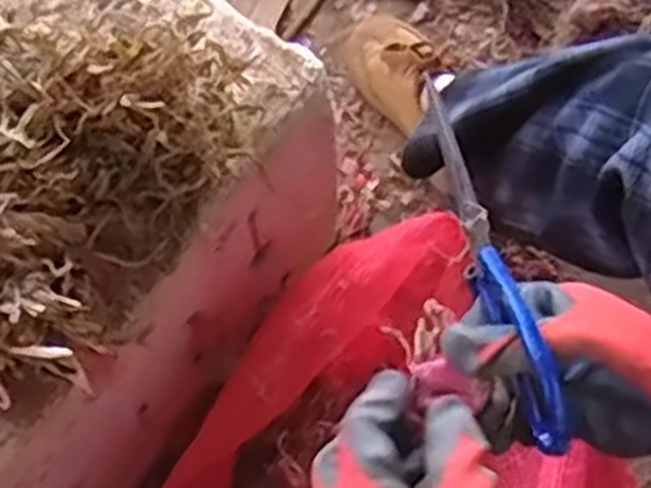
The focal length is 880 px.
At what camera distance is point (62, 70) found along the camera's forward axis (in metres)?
0.494

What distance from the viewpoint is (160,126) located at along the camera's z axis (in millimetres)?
511

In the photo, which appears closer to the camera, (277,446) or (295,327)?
(295,327)

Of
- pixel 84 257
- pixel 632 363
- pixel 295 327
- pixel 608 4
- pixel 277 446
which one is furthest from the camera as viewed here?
pixel 608 4

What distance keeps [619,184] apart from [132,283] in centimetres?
30.0

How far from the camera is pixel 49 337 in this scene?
19.65 inches

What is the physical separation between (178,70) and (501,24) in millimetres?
605

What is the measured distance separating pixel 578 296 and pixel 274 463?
348mm

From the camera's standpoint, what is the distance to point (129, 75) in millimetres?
504

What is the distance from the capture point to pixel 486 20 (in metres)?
1.023

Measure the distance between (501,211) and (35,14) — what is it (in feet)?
1.259

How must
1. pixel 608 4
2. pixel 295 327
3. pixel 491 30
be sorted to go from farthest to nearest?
1. pixel 491 30
2. pixel 608 4
3. pixel 295 327

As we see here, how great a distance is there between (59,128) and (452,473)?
0.924 ft

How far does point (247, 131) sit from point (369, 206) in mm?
323

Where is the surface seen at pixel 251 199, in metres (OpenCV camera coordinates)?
(-0.051, -0.031, 0.614)

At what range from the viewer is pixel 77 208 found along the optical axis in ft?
1.643

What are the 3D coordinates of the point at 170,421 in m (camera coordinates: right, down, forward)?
(-0.117, 0.134, 0.676)

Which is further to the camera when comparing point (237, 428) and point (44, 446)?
point (237, 428)

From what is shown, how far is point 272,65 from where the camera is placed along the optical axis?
24.44 inches

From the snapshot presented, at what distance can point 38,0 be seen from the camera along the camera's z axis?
0.649 meters

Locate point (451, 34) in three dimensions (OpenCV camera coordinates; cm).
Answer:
(14.6, -24.4, 102.4)

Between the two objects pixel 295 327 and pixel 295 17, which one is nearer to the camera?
pixel 295 327

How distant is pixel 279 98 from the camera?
0.613 metres
